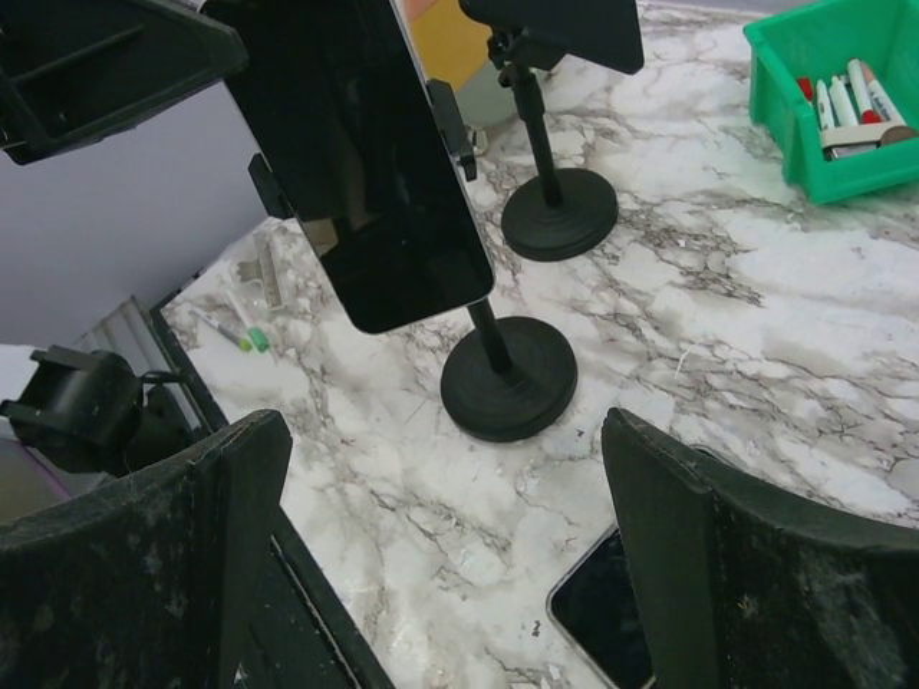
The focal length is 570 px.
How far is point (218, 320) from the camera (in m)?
0.643
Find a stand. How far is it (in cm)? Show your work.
Position in the image: (509, 381)
Opposite edges: (485, 439), (533, 319)
Size in pixels = sqrt((533 - 485)^2 + (439 - 319)^2) = 129 px
Actual size: about 10.8 cm
Depth = focal length * actual size / size in pixels = 570 * 10.8 / 129 = 47.7 cm
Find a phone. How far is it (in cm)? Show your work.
Position in the image: (330, 94)
Opposite edges: (273, 177), (433, 117)
Size in pixels = sqrt((433 - 273)^2 + (177 - 117)^2) = 171 px
Actual size: about 6.8 cm
Depth = focal length * actual size / size in pixels = 570 * 6.8 / 171 = 22.7 cm
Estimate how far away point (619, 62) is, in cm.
38.5
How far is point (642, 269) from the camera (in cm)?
48.1
